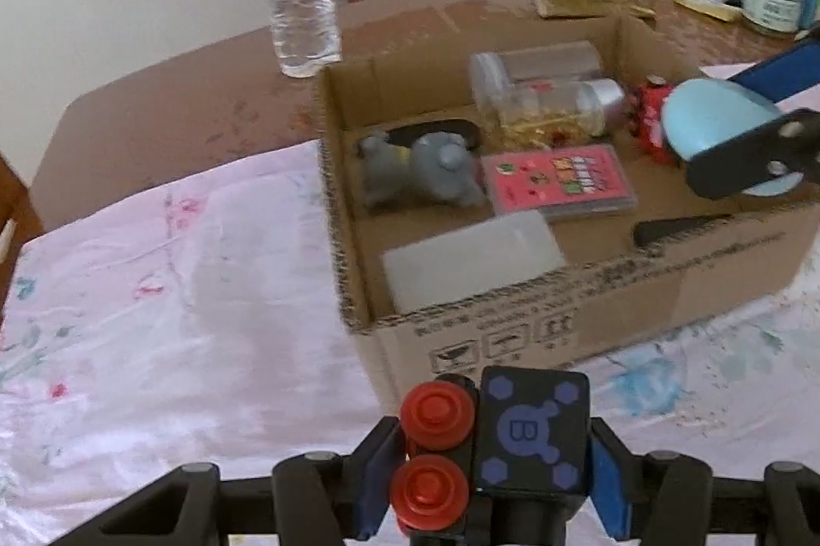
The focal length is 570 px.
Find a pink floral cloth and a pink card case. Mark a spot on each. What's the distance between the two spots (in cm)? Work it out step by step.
Pink floral cloth: pixel (159, 280), depth ≈ 32.8 cm
Pink card case: pixel (556, 174), depth ≈ 33.7 cm
Offset in the image plane ≈ 26.8 cm
Depth offset = 33.7 - 32.8 = 0.9 cm
Total distance = √(offset in the image plane² + depth offset²) = √(26.8² + 0.9²) = 26.8 cm
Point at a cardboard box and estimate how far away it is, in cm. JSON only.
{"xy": [575, 303], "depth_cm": 24.1}
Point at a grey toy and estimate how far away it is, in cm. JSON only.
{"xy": [419, 165], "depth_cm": 31.3}
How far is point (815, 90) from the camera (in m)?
0.468
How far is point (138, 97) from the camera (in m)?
0.503
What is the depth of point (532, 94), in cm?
35.4
